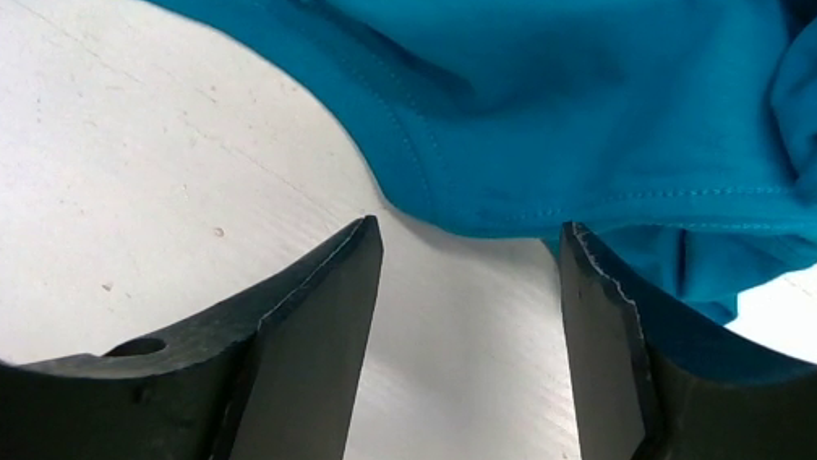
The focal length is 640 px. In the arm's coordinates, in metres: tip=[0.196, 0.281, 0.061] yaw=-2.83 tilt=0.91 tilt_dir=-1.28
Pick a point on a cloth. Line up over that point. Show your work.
Cloth: pixel (654, 7)
Going straight down, the gripper lands at: (469, 228)
Gap right in the image ≈ 0.042 m
Gap up in the image ≈ 0.053 m
Image right, in the arm's axes = (cos(yaw), sin(yaw)) = (cos(-2.83), sin(-2.83)) = (-0.952, -0.307)
Image up, in the arm's axes = (-sin(yaw), cos(yaw)) = (0.307, -0.952)
Move = gap right × image right + gap up × image up = 0.042 × (-0.952, -0.307) + 0.053 × (0.307, -0.952) = (-0.024, -0.063) m
Target = tip + move = (0.196, 0.281) + (-0.024, -0.063) = (0.172, 0.218) m
Length of the move = √((-0.024)² + (-0.063)²) = 0.067 m
Lined up before moving (within 0.02 m)? 0.067 ≥ 0.02, so no
